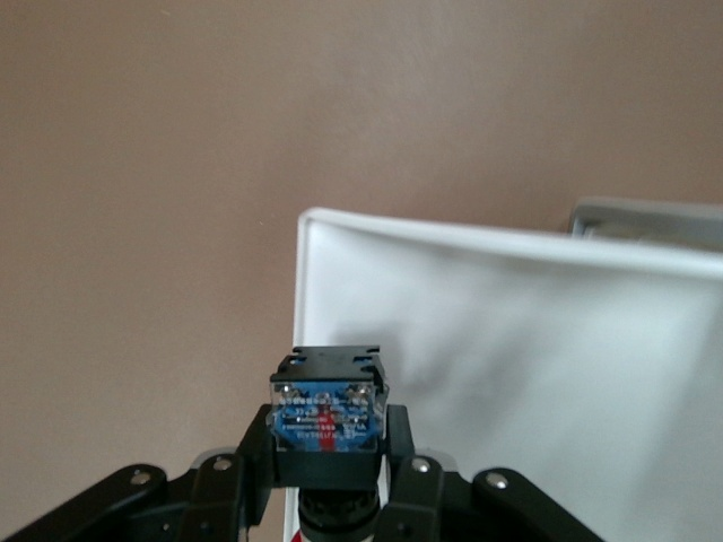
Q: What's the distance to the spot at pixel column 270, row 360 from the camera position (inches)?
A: 14.7 in
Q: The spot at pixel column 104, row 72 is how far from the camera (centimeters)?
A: 34.0 cm
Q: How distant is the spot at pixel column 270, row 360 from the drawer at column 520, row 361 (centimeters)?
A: 21.4 cm
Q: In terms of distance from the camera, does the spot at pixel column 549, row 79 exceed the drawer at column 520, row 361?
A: Yep
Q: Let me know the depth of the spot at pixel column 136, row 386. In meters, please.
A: 0.396 m
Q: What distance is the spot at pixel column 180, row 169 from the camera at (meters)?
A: 0.349 m
